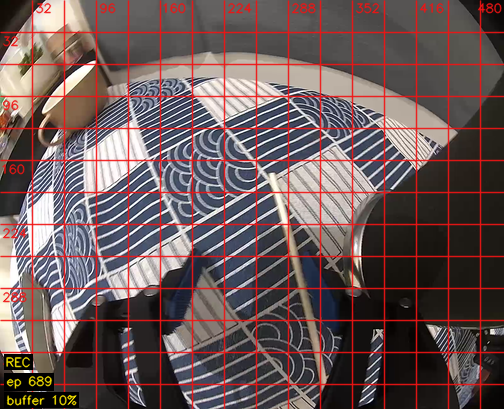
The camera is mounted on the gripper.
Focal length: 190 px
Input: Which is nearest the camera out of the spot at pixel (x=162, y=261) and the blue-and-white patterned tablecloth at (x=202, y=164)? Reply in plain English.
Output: Closer: the spot at pixel (x=162, y=261)
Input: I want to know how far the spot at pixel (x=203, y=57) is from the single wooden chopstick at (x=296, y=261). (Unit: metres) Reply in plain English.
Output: 0.295 m
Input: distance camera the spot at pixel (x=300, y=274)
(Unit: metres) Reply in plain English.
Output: Estimated at 0.115 m.
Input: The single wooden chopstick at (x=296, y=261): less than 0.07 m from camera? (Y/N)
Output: N
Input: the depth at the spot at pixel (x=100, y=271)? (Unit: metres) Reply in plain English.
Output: Close to 0.110 m.
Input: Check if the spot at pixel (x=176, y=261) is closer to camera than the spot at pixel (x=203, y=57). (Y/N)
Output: Y
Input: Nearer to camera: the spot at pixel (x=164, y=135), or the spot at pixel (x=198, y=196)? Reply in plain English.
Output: The spot at pixel (x=198, y=196) is closer to the camera.
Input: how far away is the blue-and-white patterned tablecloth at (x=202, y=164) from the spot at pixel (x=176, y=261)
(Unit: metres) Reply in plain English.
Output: Roughly 0.076 m in a straight line.
